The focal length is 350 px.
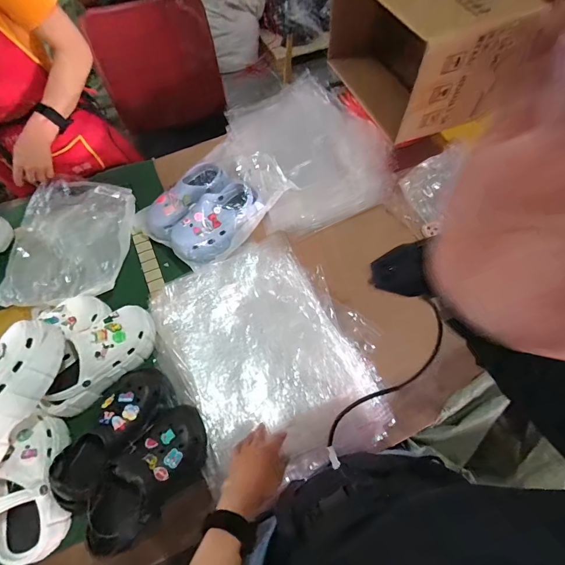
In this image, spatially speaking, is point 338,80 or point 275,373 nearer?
point 275,373

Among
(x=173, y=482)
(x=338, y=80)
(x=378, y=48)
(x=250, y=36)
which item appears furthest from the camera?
(x=250, y=36)

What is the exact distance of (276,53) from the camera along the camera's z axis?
2.01m

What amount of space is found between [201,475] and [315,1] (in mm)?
2263

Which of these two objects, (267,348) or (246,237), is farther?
(246,237)

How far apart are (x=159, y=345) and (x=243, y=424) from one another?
23.9cm

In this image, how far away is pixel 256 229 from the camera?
865 mm

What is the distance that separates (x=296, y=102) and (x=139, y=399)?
33.28 inches

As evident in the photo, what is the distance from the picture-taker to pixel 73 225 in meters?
0.82

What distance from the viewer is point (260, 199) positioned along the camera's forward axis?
2.779ft

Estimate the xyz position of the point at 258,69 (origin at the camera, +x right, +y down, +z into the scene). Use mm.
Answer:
(-139, -1255, 2040)

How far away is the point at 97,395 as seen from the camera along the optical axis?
2.208ft

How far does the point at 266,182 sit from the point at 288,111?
0.929ft

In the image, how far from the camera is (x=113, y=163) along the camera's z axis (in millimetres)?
961

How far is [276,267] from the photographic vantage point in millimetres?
749

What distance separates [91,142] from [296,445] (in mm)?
871

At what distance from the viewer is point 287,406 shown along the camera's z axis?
64.7cm

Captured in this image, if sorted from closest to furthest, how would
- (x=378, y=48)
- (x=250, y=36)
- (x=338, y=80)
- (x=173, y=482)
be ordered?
(x=173, y=482)
(x=378, y=48)
(x=338, y=80)
(x=250, y=36)

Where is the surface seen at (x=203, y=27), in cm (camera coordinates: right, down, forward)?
(-26.5, -85.4, 116.0)

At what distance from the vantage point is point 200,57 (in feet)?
4.00

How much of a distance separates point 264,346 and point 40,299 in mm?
532

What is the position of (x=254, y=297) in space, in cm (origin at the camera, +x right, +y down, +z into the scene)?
(-5.9, 3.2, 74.0)

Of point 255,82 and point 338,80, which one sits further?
point 255,82
